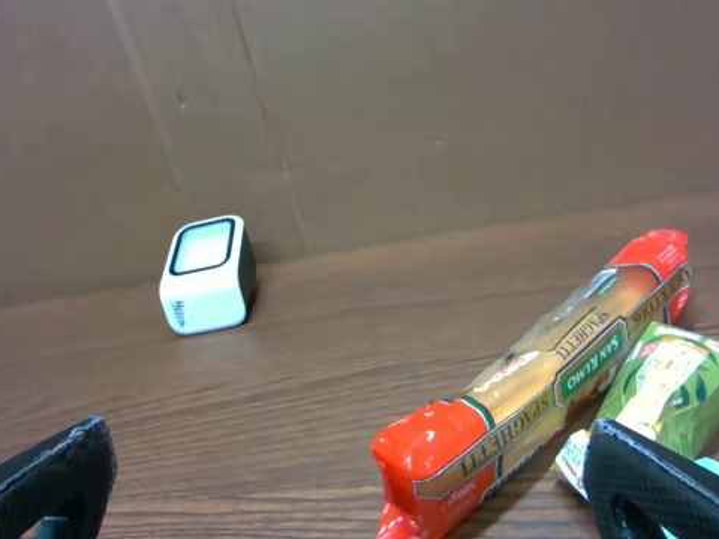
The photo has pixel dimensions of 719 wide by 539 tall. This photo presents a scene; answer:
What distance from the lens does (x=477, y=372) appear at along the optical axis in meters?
0.378

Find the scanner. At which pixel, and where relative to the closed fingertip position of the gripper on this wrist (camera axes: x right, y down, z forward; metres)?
(205, 276), offset (-0.159, -0.027, 0.413)

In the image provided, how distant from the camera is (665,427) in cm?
24.4

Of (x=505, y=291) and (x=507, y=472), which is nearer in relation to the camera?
(x=507, y=472)

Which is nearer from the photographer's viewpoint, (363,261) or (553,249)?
(553,249)

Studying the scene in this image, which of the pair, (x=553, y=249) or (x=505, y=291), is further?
(x=553, y=249)

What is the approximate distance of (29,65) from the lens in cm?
58.1

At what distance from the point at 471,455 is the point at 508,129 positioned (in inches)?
16.31

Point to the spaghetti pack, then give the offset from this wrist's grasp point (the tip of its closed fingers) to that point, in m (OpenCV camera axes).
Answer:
(541,385), offset (0.105, 0.031, 0.181)

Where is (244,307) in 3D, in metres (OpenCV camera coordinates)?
(-0.123, 0.041, 0.520)

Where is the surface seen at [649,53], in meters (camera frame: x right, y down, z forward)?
(0.299, -0.224, 0.504)

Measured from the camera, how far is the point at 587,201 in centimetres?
58.1

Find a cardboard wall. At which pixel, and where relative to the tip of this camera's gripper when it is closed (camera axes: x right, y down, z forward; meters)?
(321, 122), offset (-0.043, -0.209, 0.479)

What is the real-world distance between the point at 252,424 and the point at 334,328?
131 mm

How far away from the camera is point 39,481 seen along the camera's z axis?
0.237 ft

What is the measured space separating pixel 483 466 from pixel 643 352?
0.124 metres

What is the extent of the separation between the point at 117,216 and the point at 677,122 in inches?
27.53

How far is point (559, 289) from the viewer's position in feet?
1.477

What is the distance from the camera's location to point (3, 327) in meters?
0.674

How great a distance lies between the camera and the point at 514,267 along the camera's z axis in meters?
0.504
